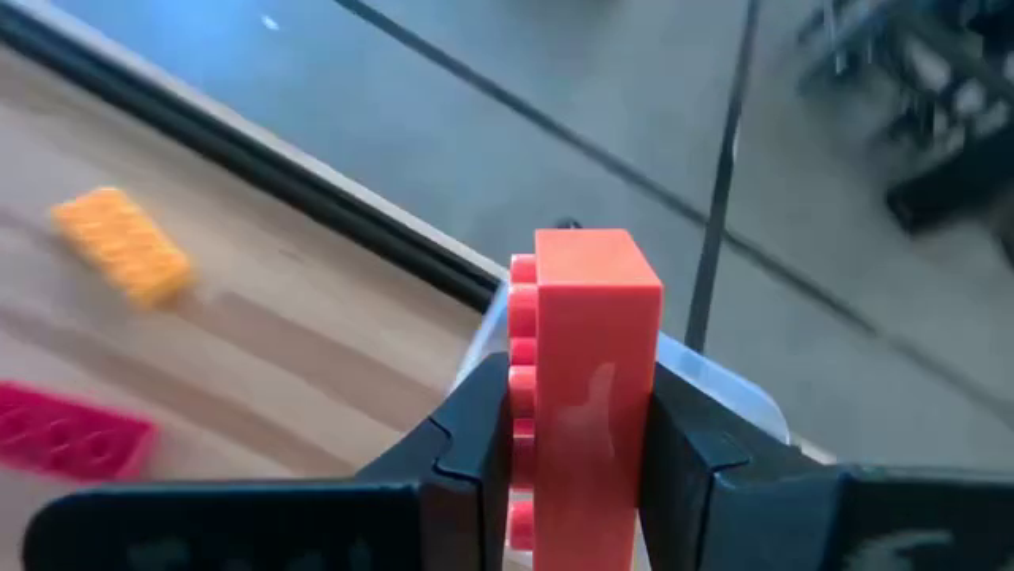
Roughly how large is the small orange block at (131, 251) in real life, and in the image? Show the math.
Real size ≈ 6.8 cm
Edge pixels: (78, 198), (173, 293)
Apparent size = sqrt((173 - 78)^2 + (293 - 198)^2) = 134 px
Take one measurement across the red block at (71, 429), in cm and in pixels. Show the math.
Real size ≈ 3.1 cm
Edge pixels: (59, 476), (79, 403)
Apparent size = sqrt((79 - 59)^2 + (476 - 403)^2) = 76 px
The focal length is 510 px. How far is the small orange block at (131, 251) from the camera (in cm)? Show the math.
Distance = focal length * real size / apparent size = 510 * 6.8 / 134 = 25.9 cm
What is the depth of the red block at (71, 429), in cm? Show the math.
Distance = focal length * real size / apparent size = 510 * 3.1 / 76 = 20.8 cm
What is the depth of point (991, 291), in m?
2.523
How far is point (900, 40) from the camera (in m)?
2.481
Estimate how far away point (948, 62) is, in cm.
230.2
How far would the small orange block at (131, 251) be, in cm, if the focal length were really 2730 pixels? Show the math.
Distance = focal length * real size / apparent size = 2730 * 6.8 / 134 = 138.5 cm
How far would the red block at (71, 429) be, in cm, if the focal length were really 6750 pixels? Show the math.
Distance = focal length * real size / apparent size = 6750 * 3.1 / 76 = 275.3 cm
